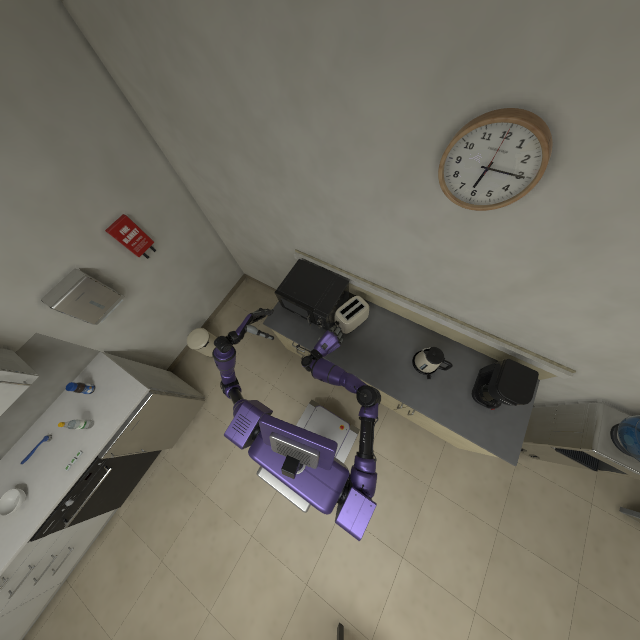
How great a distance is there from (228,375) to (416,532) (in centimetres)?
213.5

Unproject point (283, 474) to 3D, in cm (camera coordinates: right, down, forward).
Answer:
(-16.0, 67.8, 104.8)

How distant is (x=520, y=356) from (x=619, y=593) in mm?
2174

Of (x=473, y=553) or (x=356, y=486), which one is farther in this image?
(x=473, y=553)

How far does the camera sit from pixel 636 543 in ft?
6.37

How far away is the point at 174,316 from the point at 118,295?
734mm

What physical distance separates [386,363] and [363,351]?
7.53 inches

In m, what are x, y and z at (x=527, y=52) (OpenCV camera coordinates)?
(0.499, -0.643, 0.574)

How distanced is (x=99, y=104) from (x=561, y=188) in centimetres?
233.2

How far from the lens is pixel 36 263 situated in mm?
1482

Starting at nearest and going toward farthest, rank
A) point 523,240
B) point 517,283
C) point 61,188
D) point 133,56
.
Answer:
point 523,240, point 517,283, point 133,56, point 61,188

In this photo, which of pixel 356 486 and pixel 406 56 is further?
pixel 356 486

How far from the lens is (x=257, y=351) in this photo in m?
2.89

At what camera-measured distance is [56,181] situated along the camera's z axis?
1402 millimetres

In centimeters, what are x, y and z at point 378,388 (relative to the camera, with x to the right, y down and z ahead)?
(42.5, 49.8, 173.8)

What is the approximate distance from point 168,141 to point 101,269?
1050 millimetres

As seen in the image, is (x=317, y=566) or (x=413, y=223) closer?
(x=413, y=223)

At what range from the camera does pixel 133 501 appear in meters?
2.39

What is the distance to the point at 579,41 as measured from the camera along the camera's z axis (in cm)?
52.7

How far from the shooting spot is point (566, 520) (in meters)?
2.03

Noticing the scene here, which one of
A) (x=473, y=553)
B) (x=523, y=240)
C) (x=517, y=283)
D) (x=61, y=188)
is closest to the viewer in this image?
(x=523, y=240)

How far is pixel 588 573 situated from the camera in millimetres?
1899

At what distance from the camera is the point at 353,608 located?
194.6cm
